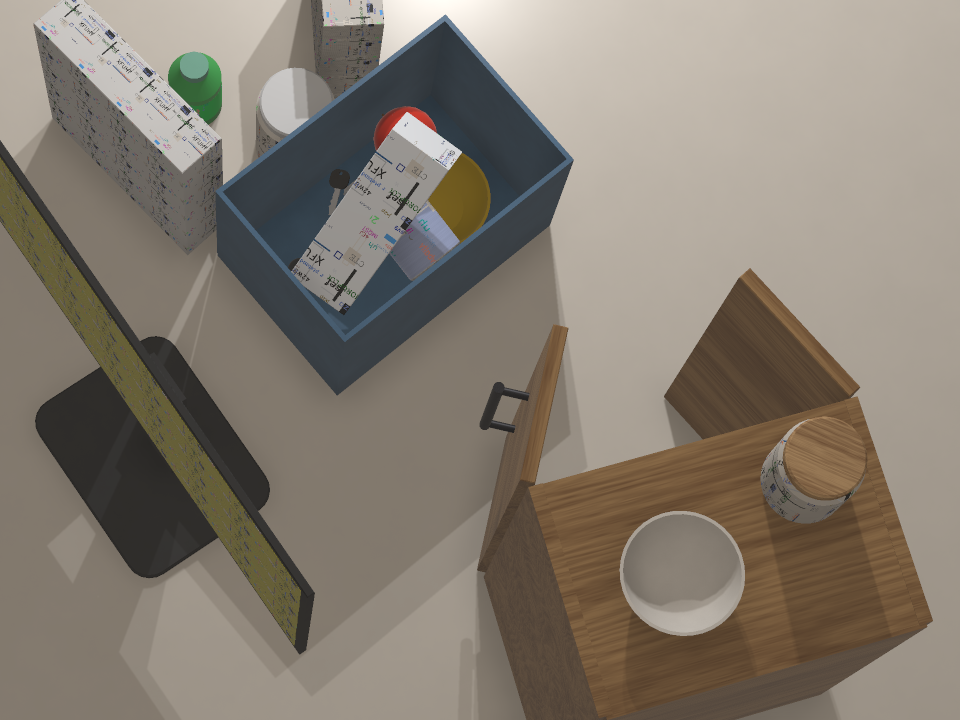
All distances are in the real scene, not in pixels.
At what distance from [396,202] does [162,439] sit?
1.110ft

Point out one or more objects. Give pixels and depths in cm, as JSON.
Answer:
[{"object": "monitor", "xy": [168, 437], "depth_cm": 253.1}, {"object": "jar", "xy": [814, 469], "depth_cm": 228.6}]

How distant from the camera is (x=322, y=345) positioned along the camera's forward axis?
8.961 feet

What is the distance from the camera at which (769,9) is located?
299.8 cm

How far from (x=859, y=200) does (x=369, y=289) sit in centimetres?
54.9

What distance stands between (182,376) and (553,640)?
22.85 inches

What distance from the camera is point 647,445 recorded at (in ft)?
9.381

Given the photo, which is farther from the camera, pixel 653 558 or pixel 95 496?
pixel 95 496

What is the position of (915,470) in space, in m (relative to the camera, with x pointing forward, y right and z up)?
(2.878, 0.467, -0.118)

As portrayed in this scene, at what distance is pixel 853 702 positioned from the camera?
2.808m

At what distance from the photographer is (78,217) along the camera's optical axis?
286.9 centimetres

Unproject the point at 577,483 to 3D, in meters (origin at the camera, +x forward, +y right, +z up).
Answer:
(2.373, 0.086, -0.109)

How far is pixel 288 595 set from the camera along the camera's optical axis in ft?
7.961

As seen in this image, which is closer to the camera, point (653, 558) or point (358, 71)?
point (653, 558)

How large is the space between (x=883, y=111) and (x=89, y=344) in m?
0.929

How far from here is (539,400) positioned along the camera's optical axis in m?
2.389

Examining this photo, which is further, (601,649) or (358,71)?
(358,71)

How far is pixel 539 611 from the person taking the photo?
2494 mm
